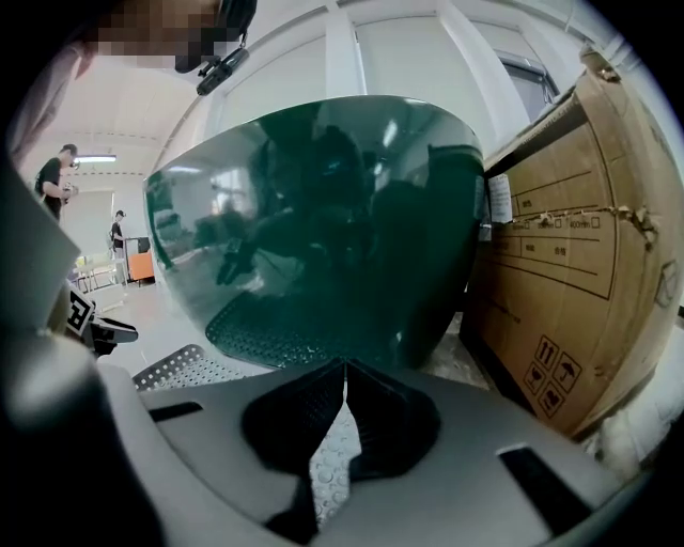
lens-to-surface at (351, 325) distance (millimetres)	297
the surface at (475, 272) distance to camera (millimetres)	398
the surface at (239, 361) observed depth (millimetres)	402
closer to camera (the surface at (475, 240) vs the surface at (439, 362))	surface at (475, 240)
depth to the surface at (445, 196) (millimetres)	207
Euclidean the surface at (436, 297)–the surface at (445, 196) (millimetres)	171
